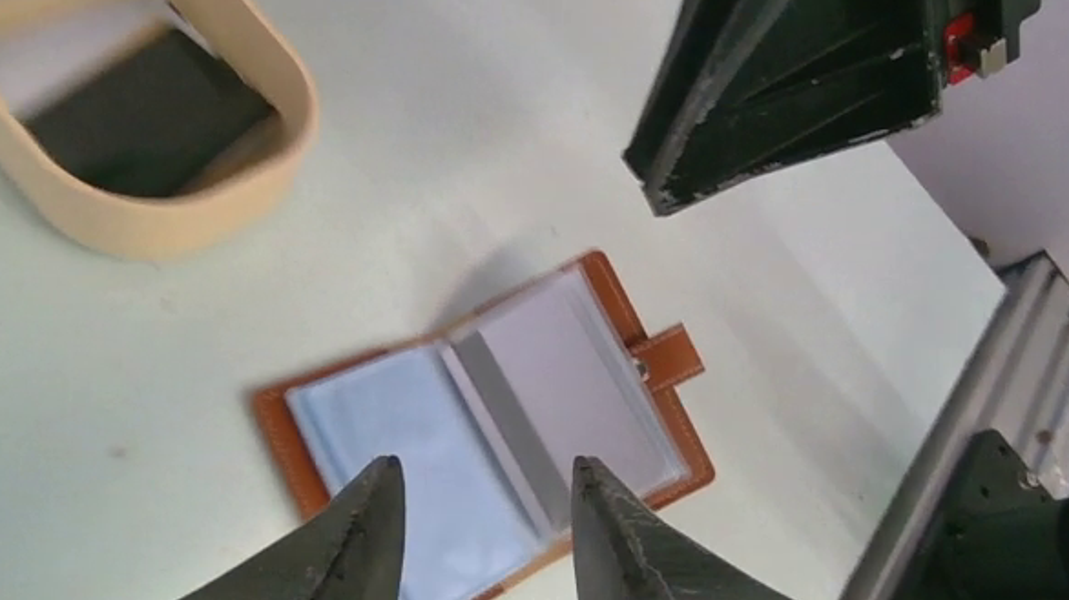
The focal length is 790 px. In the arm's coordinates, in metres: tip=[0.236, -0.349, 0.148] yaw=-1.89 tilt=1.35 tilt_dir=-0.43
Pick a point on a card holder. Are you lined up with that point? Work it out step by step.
Card holder: pixel (659, 360)
Spot straight below the gripper: (306, 593)
Offset right in the picture ~ 0.110 m
Offset up in the picture ~ 0.085 m
Picture right, in the arm's axes = (cos(yaw), sin(yaw)) = (cos(-1.89), sin(-1.89)) = (-0.314, -0.949)
Picture up, in the arm's axes = (-sin(yaw), cos(yaw)) = (0.949, -0.314)
Move = offset right * picture right + offset up * picture up = 0.110 * (-0.314, -0.949) + 0.085 * (0.949, -0.314) = (0.046, -0.131) m
Target = tip + move = (0.236, -0.349) + (0.046, -0.131) = (0.282, -0.480) m
Distance to move = sqrt(0.046**2 + (-0.131)**2) = 0.139 m
Lined up (within 0.02 m)? 0.139 >= 0.02, so no
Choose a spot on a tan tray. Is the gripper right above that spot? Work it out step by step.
Tan tray: pixel (128, 227)
Spot straight below the gripper: (306, 593)
Offset right in the picture ~ -0.077 m
Offset up in the picture ~ 0.105 m
Picture right, in the arm's axes = (cos(yaw), sin(yaw)) = (cos(-1.89), sin(-1.89)) = (-0.314, -0.949)
Picture up, in the arm's axes = (-sin(yaw), cos(yaw)) = (0.949, -0.314)
Move = offset right * picture right + offset up * picture up = -0.077 * (-0.314, -0.949) + 0.105 * (0.949, -0.314) = (0.124, 0.040) m
Target = tip + move = (0.236, -0.349) + (0.124, 0.040) = (0.360, -0.309) m
Distance to move = sqrt(0.124**2 + 0.040**2) = 0.130 m
Lined up (within 0.02 m)? 0.130 >= 0.02, so no
